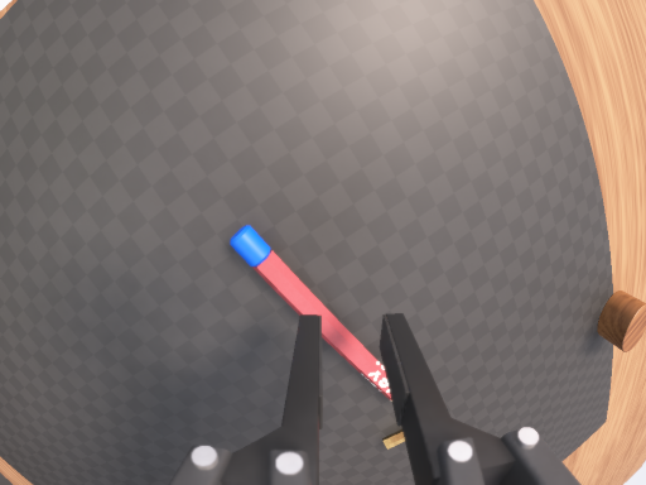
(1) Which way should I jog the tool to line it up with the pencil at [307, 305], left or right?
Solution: left
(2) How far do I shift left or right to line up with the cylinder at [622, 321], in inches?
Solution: 7.0 inches to the right, more or less.
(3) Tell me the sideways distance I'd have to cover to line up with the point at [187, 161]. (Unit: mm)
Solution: From here, 54 millimetres to the left.
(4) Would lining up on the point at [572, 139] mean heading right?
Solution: yes
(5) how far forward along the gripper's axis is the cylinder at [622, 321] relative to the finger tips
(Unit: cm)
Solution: Approximately 3.3 centimetres.
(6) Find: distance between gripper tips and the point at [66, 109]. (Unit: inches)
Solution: The gap is 5.0 inches.
